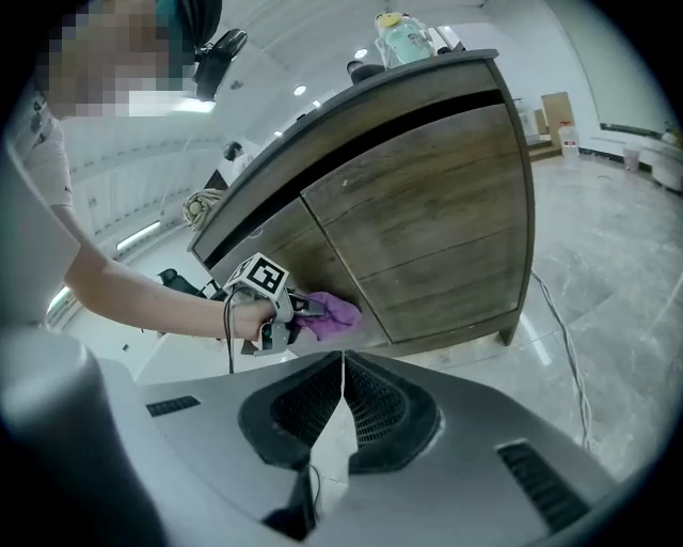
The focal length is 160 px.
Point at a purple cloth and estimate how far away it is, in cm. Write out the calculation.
Location: (343, 316)
Endpoints: (318, 337), (338, 298)
Apparent size = √((338 − 318)² + (337 − 298)²) = 44 px
Physical size ≈ 9.8 cm
Distance = focal length × physical size ÷ apparent size = 160 × 9.8 ÷ 44 = 35.6 cm
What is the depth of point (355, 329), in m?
0.428
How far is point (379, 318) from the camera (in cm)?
39.3
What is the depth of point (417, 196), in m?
0.222
